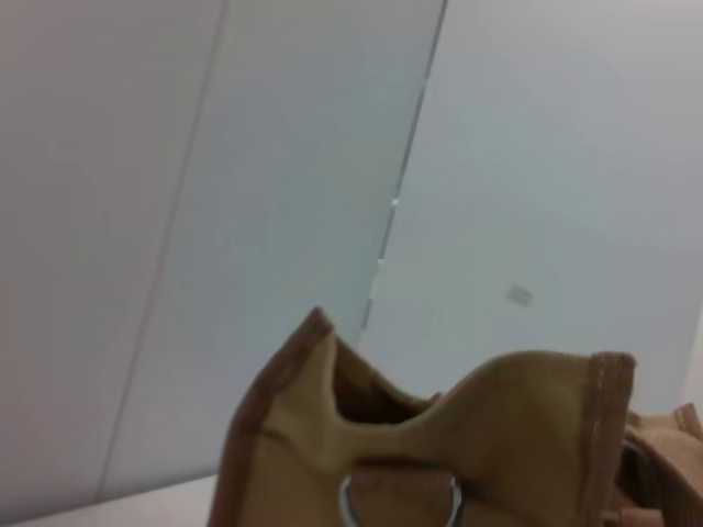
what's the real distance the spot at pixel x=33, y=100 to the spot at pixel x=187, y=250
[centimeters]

19.6 cm

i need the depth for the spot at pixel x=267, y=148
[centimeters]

69.6 cm

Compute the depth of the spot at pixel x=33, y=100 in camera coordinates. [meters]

0.474 m

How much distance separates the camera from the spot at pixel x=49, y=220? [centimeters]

50.1 cm

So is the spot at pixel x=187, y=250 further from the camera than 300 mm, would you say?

Yes

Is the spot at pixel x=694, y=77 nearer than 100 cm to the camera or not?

Yes

